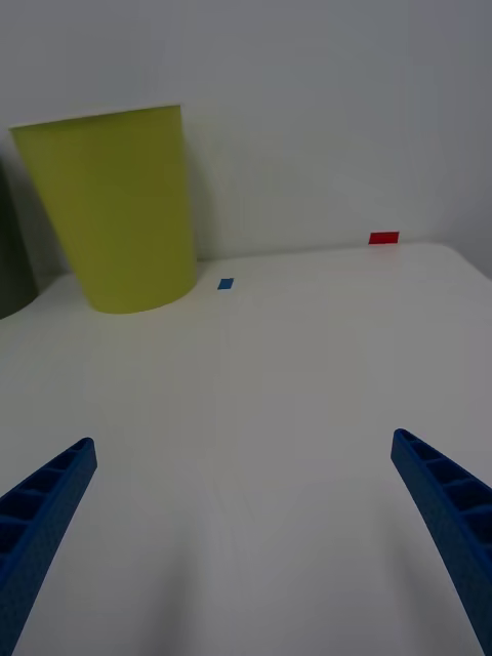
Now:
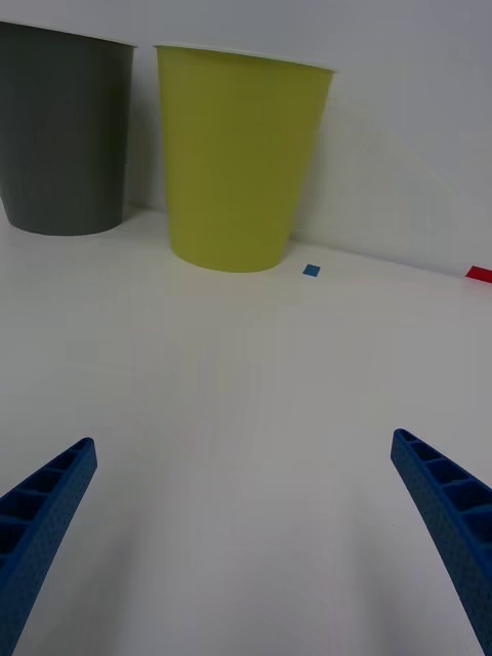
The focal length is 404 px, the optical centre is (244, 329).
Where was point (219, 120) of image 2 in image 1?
[88, 178]
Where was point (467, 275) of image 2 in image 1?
[370, 242]
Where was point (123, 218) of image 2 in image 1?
[39, 290]
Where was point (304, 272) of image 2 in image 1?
[219, 287]
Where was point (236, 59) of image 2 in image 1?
[82, 122]
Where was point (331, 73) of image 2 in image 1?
[178, 107]
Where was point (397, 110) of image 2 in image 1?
[253, 120]
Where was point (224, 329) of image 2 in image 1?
[152, 365]
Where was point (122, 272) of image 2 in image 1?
[45, 342]
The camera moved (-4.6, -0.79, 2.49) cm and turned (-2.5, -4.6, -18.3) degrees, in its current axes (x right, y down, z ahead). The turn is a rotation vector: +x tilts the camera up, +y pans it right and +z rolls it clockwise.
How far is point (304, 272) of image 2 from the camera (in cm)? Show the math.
In image 1: (219, 287)
Lens distortion: small
Without the rotation = (219, 287) rotated by (2.5, 4.6, 18.3) degrees = (268, 269)
Disparity in x = 268 - 304 = -36 px
Pixels from centre = 268 - 244 = 24 px
Depth = (focal length × move right - pixels from centre × move ahead) / disparity = (404 × (-4.6) - 24 × 2.49) / (-36) = (-1858.4 - 59.76) / (-36) = -1918.16 / (-36) = 53.3 cm
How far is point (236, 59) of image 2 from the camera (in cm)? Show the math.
In image 1: (82, 122)
Lens distortion: small
Without the rotation = (82, 122) rotated by (2.5, 4.6, 18.3) degrees = (190, 68)
Disparity in x = 190 - 236 = -46 px
Pixels from centre = 190 - 244 = -54 px
Depth = (focal length × move right - pixels from centre × move ahead) / disparity = (404 × (-4.6) - (-54) × 2.49) / (-46) = (-1858.4 - (-134.46)) / (-46) = -1723.94 / (-46) = 37.5 cm
